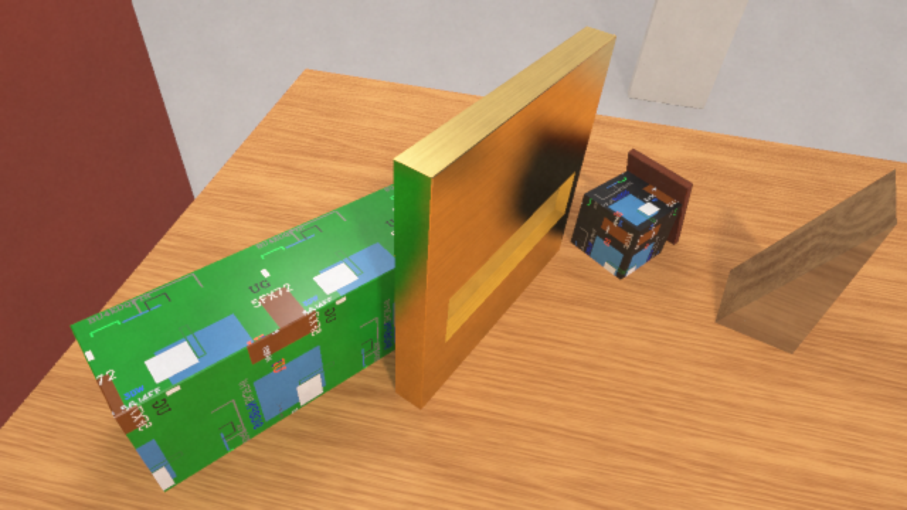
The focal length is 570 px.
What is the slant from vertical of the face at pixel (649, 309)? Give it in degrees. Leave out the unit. 90
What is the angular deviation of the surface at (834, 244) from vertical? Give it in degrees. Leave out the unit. 24
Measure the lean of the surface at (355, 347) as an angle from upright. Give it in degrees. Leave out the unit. 0
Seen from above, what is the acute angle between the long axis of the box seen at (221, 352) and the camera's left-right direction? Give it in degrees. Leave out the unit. 41
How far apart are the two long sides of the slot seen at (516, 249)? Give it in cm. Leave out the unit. 4
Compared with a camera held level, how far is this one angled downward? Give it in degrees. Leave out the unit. 44
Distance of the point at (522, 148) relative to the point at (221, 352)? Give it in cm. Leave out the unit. 20
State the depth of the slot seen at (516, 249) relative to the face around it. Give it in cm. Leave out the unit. 1
